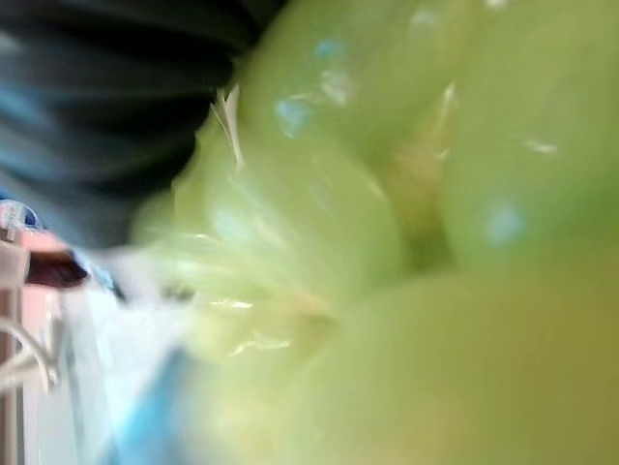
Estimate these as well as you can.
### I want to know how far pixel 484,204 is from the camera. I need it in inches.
2.0 in, roughly.

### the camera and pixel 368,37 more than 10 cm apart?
no

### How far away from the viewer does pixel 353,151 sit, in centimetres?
Depth: 6.0 cm.

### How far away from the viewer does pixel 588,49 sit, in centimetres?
About 4.3 cm.

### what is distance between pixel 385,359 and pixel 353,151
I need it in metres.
approx 0.046 m

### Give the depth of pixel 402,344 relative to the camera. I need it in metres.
Its depth is about 0.063 m.

